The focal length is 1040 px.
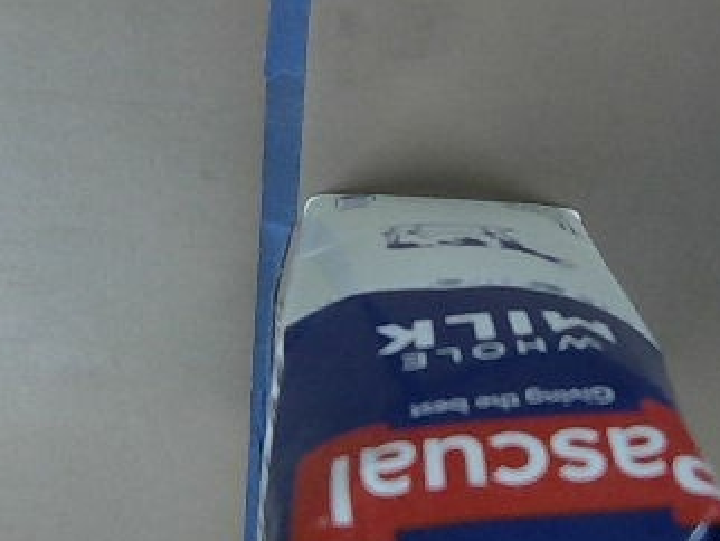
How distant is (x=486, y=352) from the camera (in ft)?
0.48

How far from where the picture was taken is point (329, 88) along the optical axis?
273 millimetres

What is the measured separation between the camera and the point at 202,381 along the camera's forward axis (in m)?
0.30

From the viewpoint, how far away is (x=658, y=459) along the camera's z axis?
0.12 meters

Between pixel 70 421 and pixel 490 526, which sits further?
pixel 70 421

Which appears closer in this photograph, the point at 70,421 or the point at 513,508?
the point at 513,508

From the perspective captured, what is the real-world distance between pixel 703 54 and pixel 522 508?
0.18m

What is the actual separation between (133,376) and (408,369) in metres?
0.17

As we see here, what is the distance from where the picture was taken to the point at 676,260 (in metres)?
0.28

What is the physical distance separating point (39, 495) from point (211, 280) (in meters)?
0.09

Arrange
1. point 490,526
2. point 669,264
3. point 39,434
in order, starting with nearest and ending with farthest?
point 490,526 < point 669,264 < point 39,434

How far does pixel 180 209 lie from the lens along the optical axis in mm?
285

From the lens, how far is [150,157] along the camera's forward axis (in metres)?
0.28

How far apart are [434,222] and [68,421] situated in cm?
13.6

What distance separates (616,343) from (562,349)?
0.01 m

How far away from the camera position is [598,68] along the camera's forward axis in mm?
270

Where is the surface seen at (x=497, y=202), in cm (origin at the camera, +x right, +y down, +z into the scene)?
(3.7, -1.8, 27.7)

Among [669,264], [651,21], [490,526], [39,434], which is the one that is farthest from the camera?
[39,434]

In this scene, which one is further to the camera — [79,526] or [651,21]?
[79,526]

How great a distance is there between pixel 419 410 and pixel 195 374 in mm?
173

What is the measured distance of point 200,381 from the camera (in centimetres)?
30.0

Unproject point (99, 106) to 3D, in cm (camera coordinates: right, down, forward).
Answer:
(-6.7, -4.3, 27.7)

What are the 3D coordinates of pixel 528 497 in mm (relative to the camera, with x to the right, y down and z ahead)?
(20, 27, 120)
